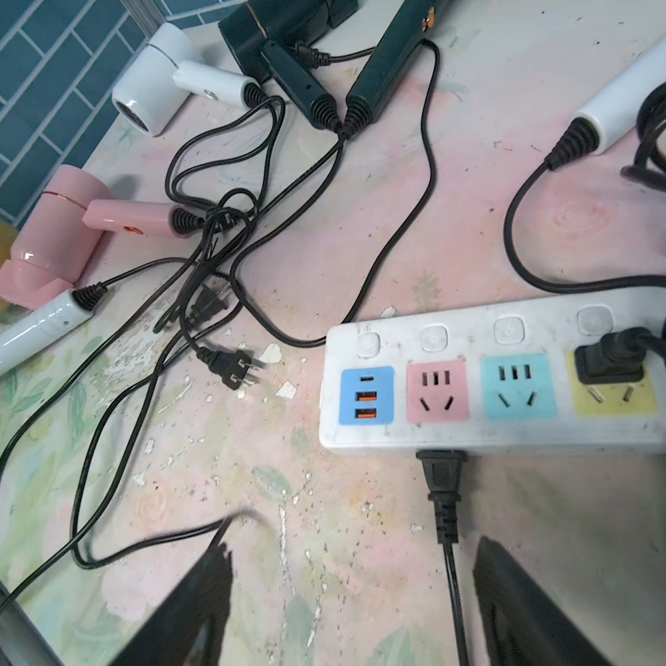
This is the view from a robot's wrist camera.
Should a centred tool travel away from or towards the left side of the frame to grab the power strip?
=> away from
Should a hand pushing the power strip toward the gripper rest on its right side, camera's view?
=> yes
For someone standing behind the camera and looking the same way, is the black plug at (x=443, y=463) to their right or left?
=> right
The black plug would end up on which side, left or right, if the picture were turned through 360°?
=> right
